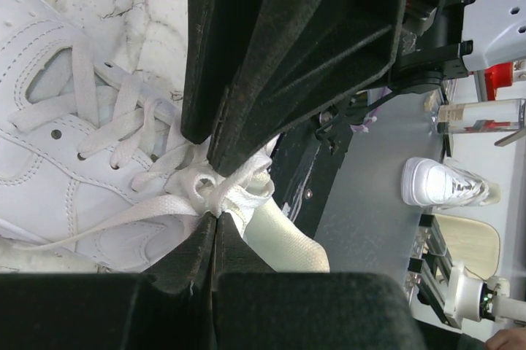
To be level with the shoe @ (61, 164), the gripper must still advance 8 mm.
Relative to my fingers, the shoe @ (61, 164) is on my left.
